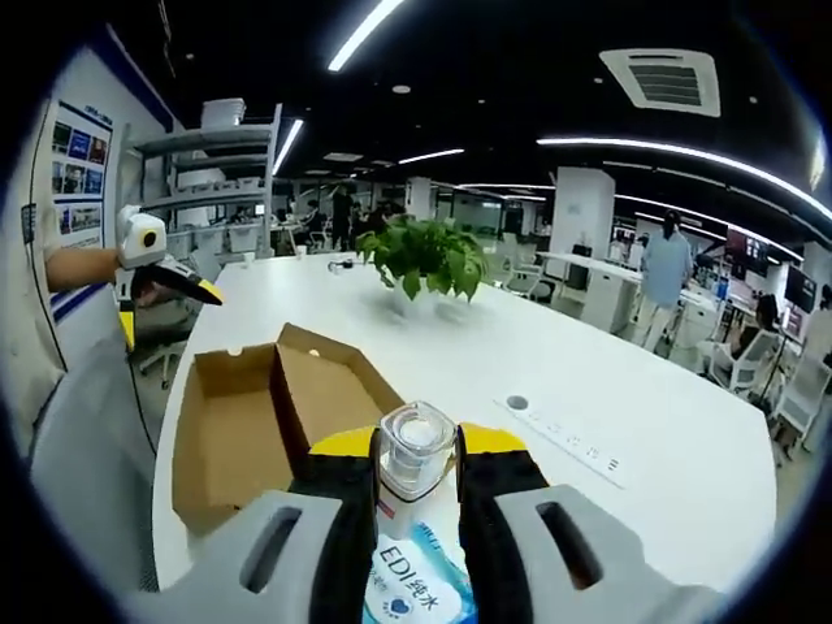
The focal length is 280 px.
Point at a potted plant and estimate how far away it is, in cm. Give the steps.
Pixel: (417, 254)
Endpoints: (420, 221), (421, 288)
Apparent size = √((421 - 420)² + (288 - 221)²) = 67 px
Real size ≈ 17.6 cm
Distance = focal length × real size / apparent size = 280 × 17.6 / 67 = 73.6 cm
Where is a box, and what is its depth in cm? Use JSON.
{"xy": [261, 403], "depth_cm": 38.1}
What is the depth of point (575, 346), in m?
0.676
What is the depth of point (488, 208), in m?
5.511
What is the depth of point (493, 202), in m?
5.440
